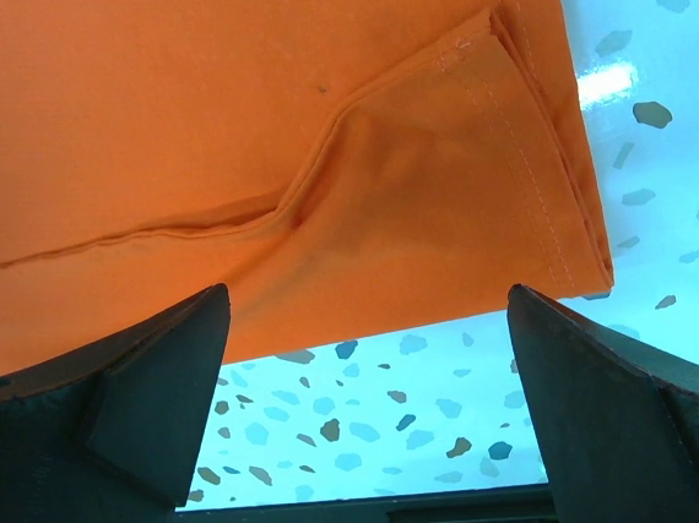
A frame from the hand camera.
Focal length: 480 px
Tell the distance of the fingers tips to the orange cloth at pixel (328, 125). Measure in cm.
7
